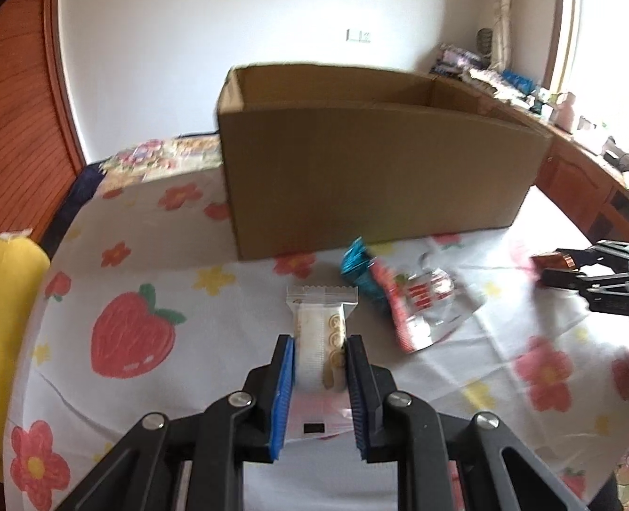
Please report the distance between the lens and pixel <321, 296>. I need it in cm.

I'd say 14.0 cm.

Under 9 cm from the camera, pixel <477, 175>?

no

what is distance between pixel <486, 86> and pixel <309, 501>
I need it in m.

Looks like 1.911 m.

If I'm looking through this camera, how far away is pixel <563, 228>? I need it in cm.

29.7 cm.

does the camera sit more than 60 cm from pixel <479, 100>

no

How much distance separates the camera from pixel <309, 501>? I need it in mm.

About 105 mm.

